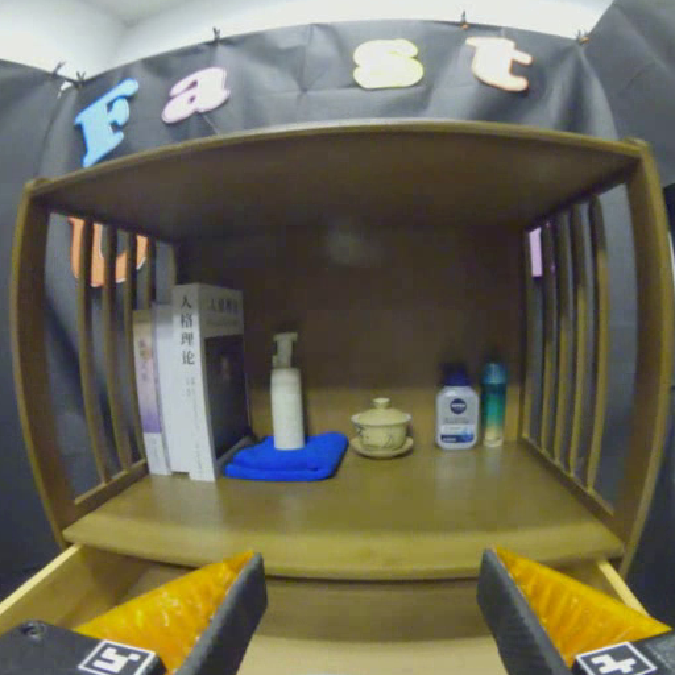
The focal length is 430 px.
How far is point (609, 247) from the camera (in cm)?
80.3
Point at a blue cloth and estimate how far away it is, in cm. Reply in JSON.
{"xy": [268, 464], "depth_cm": 50.6}
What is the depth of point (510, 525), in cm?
37.1
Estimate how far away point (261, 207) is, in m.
0.438
